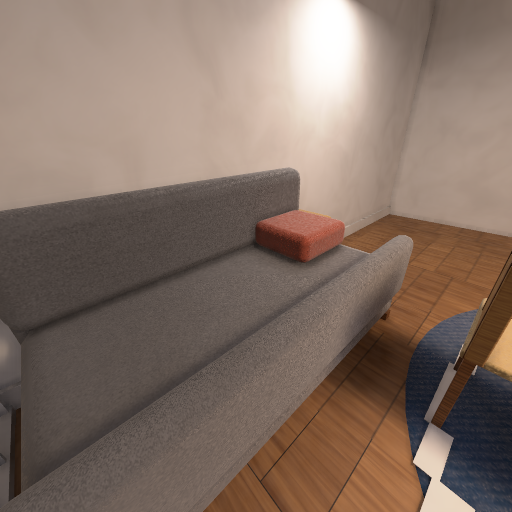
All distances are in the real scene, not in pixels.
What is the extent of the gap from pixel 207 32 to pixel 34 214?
120.7cm

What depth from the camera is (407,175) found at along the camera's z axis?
3425 millimetres

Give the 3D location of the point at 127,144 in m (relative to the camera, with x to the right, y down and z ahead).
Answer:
(-0.624, -0.541, 1.149)

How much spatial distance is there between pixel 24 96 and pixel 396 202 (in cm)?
410.5

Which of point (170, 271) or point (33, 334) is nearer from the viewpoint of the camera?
point (33, 334)

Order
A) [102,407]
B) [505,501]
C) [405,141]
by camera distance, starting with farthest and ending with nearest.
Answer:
[405,141] → [505,501] → [102,407]

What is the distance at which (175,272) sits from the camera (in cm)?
134.1

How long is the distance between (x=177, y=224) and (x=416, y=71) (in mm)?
3600

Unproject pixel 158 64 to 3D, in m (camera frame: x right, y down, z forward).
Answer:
(-0.466, -0.914, 1.130)

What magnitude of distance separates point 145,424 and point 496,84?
4.127 metres

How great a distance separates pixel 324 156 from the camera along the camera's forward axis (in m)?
2.223

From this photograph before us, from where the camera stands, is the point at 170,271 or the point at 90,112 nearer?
the point at 90,112

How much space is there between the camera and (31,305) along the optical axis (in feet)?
3.073

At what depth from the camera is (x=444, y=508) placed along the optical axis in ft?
2.643

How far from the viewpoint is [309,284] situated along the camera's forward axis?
1.231m

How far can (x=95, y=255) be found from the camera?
3.383ft

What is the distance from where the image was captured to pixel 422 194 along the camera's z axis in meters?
3.363

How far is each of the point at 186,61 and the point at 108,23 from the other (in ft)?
1.132

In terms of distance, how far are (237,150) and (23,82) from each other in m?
1.016

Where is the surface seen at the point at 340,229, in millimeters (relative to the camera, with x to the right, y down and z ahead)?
(550, -173, 1542)

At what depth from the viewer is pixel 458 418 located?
3.497 feet

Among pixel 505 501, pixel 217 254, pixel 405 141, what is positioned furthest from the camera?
pixel 405 141
